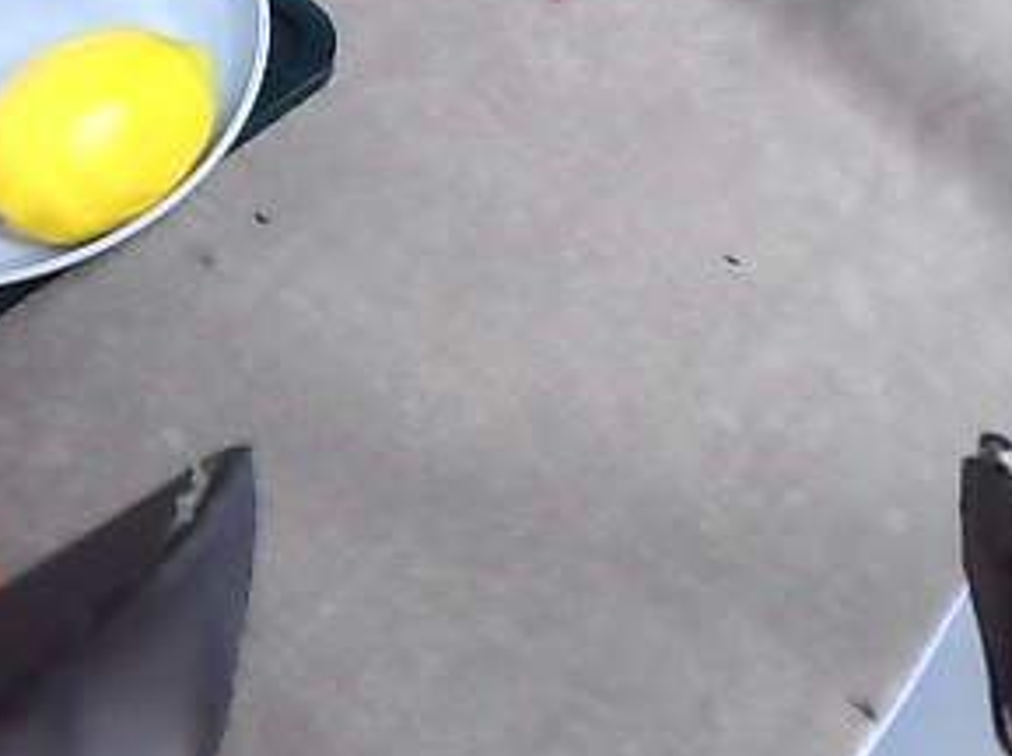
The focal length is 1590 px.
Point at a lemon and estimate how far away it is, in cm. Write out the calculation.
Position in the image: (103, 120)
Endpoints: (55, 43), (133, 215)
Apparent size = √((133 - 55)² + (215 - 43)²) = 189 px
Actual size ≈ 5.8 cm
Depth = focal length · actual size / apparent size = 1590 · 5.8 / 189 = 48.8 cm
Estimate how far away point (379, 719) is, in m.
0.451
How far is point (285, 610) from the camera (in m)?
0.463
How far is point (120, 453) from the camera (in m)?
0.482
